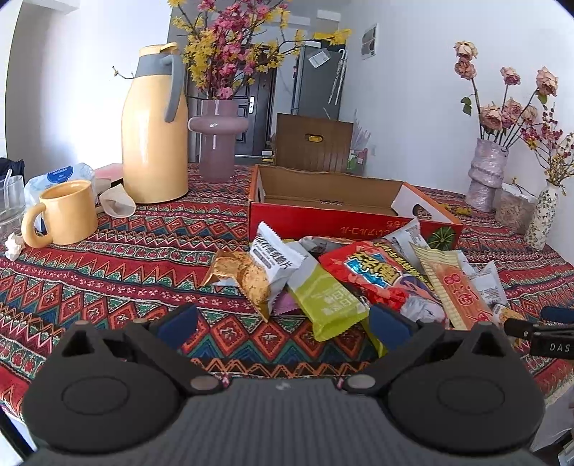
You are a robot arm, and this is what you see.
- Depth to the spot at (437,74), please. Tell me briefly.
- Close to 42.3 in.
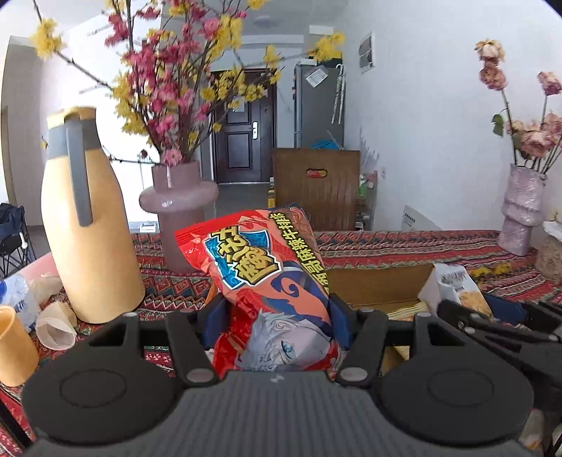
- Depth to the spot at (360,93), please. Tell me briefly.
- Close to 83.8 in.
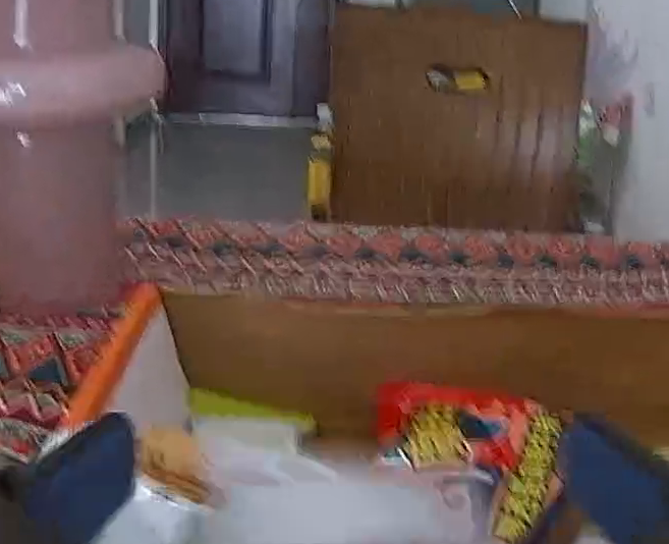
- Depth to the spot at (547,203), please. Tell me briefly.
- Close to 45.0 in.
